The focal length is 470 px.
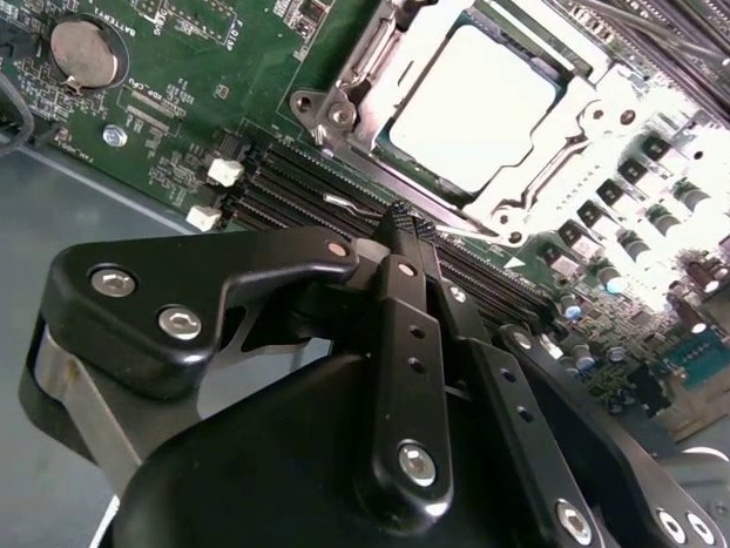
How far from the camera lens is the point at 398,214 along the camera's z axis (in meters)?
0.154

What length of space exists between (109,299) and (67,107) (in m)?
0.127

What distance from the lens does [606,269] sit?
0.618 ft

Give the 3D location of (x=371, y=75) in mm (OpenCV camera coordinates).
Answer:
(2, -62, 145)

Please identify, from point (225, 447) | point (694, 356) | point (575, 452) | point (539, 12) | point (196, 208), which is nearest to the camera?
point (225, 447)

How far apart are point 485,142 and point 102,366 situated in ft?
0.425

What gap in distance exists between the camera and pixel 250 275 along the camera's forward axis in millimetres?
91

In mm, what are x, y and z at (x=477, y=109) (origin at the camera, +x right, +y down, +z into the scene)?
(36, -53, 148)

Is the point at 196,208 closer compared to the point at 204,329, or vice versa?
the point at 204,329

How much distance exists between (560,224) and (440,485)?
14.2 centimetres

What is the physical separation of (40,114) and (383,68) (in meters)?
0.121

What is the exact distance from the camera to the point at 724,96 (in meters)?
0.148

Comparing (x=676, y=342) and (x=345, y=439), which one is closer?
(x=345, y=439)

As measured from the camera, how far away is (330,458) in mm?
67

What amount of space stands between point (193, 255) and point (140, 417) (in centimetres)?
3.1

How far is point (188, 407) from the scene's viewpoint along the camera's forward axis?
0.072 metres

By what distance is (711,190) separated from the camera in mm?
169

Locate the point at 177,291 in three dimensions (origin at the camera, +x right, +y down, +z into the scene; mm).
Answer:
(-31, 3, 78)

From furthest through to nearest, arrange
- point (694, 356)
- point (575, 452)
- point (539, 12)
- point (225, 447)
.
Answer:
point (694, 356)
point (539, 12)
point (575, 452)
point (225, 447)

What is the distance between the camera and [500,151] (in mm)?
156

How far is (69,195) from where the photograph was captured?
6.68 inches

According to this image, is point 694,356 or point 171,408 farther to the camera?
point 694,356

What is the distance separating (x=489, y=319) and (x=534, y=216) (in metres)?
0.050
